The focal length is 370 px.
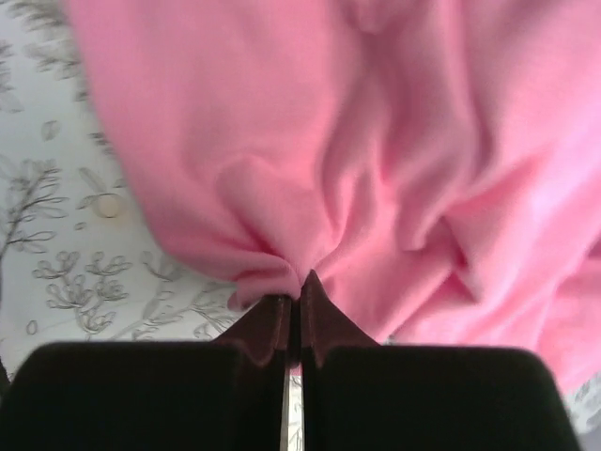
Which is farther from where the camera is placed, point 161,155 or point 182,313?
point 182,313

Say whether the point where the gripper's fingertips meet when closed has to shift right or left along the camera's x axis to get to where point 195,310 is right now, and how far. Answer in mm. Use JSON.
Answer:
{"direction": "left", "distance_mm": 43}

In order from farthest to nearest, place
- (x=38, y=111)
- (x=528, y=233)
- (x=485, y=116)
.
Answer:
1. (x=528, y=233)
2. (x=485, y=116)
3. (x=38, y=111)

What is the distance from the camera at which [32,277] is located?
0.125 m

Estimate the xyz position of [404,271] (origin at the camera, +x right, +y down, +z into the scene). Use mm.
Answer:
(41, 16, 147)

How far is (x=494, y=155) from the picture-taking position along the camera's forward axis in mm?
126

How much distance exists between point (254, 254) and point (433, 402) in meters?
0.097

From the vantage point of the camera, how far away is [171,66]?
0.344 feet

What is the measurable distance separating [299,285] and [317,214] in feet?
0.081

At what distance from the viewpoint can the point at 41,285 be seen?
12.7 centimetres

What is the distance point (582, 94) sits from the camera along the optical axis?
0.129 m

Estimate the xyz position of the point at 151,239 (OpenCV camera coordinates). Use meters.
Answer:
(-0.053, 0.003, 0.131)

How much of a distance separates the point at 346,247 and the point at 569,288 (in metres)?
0.138

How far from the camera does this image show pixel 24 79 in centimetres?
9.7

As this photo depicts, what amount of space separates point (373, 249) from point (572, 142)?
8.6 cm

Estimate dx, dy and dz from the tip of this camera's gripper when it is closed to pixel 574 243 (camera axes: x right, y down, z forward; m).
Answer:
(0.132, -0.012, 0.025)

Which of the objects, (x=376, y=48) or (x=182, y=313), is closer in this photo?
(x=376, y=48)

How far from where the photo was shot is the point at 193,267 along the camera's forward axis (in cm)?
13.2

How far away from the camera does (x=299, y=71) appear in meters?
0.114

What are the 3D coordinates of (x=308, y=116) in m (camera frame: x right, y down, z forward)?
(0.002, -0.037, 0.120)

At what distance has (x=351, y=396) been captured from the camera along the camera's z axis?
0.031 m

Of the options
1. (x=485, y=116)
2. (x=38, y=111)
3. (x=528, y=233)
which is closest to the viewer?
(x=38, y=111)

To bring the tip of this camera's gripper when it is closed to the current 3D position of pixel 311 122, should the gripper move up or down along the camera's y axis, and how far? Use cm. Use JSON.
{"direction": "up", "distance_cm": 5.4}

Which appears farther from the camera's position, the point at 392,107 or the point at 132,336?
the point at 132,336

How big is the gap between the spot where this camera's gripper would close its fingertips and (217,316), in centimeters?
4.1

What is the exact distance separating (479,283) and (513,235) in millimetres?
22

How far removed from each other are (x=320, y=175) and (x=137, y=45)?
0.066 meters
